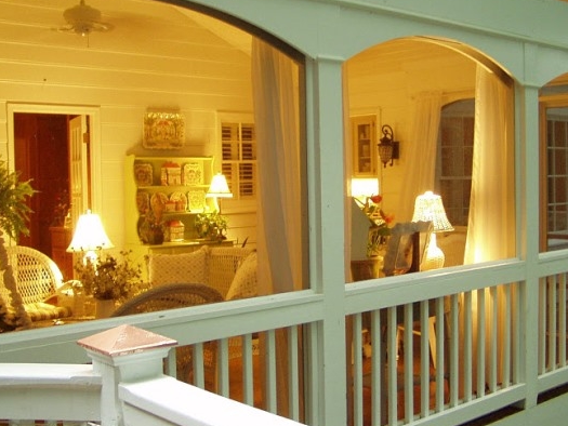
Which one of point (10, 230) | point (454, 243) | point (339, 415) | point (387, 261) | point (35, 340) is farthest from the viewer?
point (454, 243)

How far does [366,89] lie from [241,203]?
77.2 inches

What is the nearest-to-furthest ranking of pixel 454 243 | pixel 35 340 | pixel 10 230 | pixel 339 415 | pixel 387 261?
pixel 35 340, pixel 339 415, pixel 387 261, pixel 10 230, pixel 454 243

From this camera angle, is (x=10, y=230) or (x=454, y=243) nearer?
(x=10, y=230)

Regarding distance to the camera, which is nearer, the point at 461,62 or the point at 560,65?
the point at 560,65

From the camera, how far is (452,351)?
410 centimetres

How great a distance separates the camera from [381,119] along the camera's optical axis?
336 inches

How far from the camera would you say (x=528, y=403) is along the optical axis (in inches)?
177

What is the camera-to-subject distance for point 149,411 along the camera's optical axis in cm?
132

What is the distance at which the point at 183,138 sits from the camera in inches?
312

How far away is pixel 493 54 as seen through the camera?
4.33 meters

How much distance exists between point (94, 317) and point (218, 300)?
5.13 feet

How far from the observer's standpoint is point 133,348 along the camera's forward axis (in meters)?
1.38

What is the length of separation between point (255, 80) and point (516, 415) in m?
2.52

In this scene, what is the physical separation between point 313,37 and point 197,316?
1.34m

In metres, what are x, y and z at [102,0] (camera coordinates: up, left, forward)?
(1.94, 1.66, 6.85)

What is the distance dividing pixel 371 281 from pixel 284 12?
1322 millimetres

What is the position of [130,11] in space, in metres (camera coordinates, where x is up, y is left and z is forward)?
(1.92, 1.46, 7.14)

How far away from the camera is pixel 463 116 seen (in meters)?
7.90

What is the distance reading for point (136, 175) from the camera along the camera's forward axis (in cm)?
754

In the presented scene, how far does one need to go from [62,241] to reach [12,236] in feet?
8.19

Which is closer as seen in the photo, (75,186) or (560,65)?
(560,65)

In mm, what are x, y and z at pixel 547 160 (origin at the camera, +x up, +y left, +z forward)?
(508, -2554, 7290)
